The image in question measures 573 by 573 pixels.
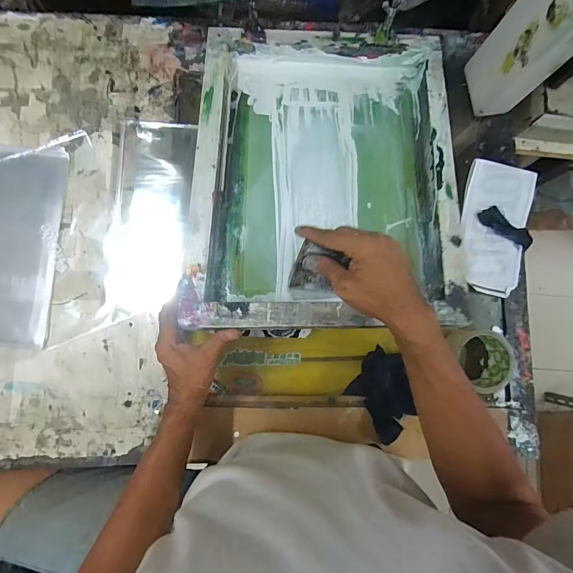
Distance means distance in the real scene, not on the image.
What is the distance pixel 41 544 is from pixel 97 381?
0.702 feet

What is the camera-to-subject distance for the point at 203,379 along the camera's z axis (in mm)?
419

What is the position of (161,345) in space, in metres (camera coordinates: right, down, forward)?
(-0.154, 0.072, 0.419)

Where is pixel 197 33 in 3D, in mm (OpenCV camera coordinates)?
(-149, -421, 570)

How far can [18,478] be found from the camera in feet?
1.579

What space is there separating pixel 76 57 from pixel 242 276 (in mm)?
463

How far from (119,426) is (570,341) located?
5.154 feet

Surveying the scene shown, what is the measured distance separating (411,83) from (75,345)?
665 millimetres

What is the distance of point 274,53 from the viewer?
529 millimetres

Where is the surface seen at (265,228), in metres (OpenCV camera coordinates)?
(-0.030, -0.082, 0.482)

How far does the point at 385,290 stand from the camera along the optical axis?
0.348m

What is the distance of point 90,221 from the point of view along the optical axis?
0.530 m

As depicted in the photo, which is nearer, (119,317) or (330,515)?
(330,515)

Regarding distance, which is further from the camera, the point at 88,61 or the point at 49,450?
the point at 88,61

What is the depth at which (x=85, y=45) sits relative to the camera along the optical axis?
0.556 metres

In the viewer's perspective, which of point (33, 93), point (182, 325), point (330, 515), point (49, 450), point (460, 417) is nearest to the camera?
point (330, 515)

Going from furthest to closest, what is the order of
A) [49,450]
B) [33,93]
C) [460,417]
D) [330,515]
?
[33,93]
[49,450]
[460,417]
[330,515]

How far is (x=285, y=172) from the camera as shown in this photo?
1.655ft

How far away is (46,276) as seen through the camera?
1.700 ft

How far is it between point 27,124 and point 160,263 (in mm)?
304

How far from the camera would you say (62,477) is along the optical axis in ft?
1.588

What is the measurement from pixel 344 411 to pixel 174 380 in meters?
0.259
